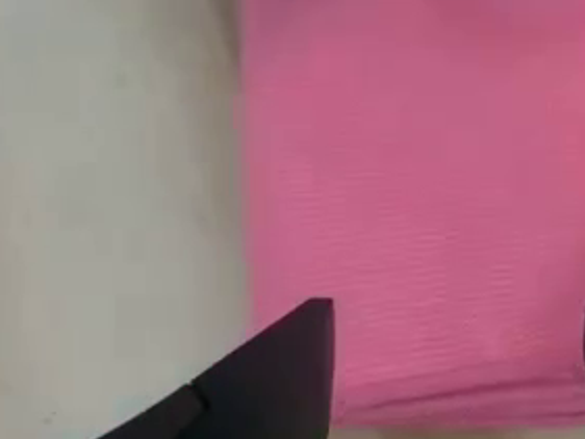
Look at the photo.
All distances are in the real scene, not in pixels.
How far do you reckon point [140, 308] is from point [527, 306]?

101 mm

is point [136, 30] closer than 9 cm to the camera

no

